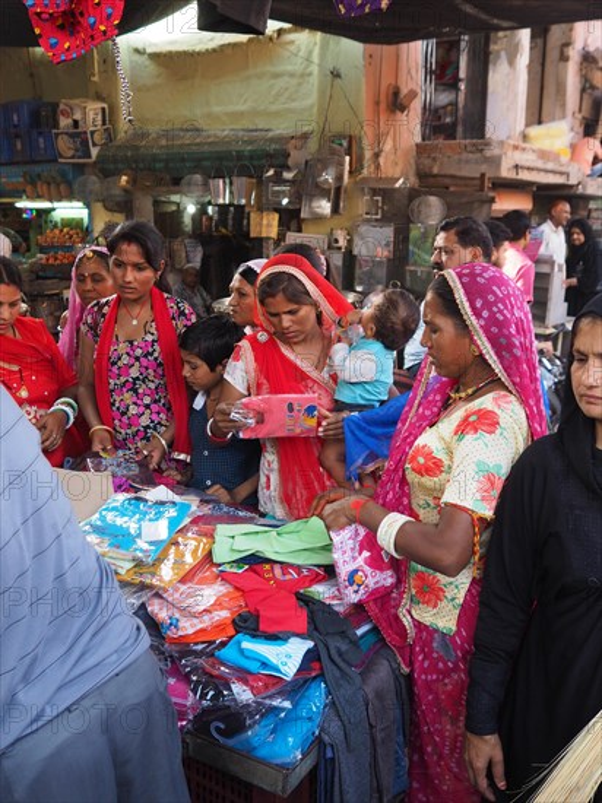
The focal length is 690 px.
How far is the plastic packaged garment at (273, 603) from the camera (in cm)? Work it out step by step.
Edges: (221, 575), (326, 575)
Actual span ≈ 28.7 cm
Span in pixels = 326 - 221 = 105 px
Distance = focal length × actual span / span in pixels = 690 × 28.7 / 105 = 188.6 cm
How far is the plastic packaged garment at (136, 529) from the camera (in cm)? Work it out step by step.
Edges: (83, 522), (176, 533)
Actual span ≈ 27.7 cm
Span in pixels = √((176 - 83)² + (533 - 522)²) = 94 px
Distance = focal length × actual span / span in pixels = 690 × 27.7 / 94 = 203.3 cm
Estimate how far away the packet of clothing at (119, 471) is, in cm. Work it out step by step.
Edges: (77, 460), (157, 484)
Actual span ≈ 32.4 cm
Span in pixels = √((157 - 77)² + (484 - 460)²) = 84 px
Distance = focal length × actual span / span in pixels = 690 × 32.4 / 84 = 266.1 cm
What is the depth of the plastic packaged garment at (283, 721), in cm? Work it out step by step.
Edges: (219, 742), (323, 678)
Actual span ≈ 27.3 cm
Span in pixels = √((323 - 219)² + (742 - 678)²) = 122 px
Distance = focal length × actual span / span in pixels = 690 × 27.3 / 122 = 154.4 cm
